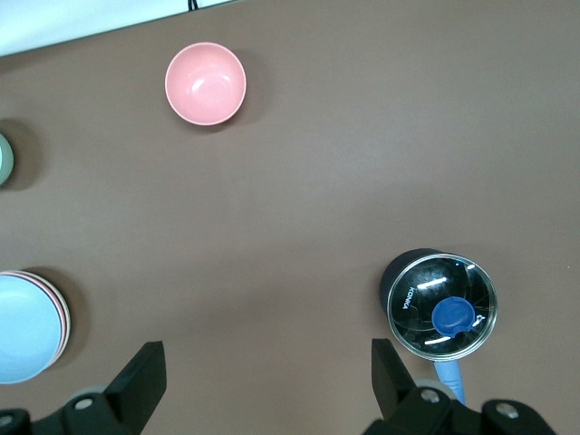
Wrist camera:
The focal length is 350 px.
Camera-to-point at x=383, y=348 range, in millimetres? No need to be exact. Leave out the unit.
=> 136
From where this photo was taken, how far away is the point at x=159, y=72, in millimetres? No need to be exact. Leave out the unit.
=> 637
Along the viewing direction, how far away is the point at x=314, y=253, in millimetres? No need to be exact. Leave out the unit.
=> 642
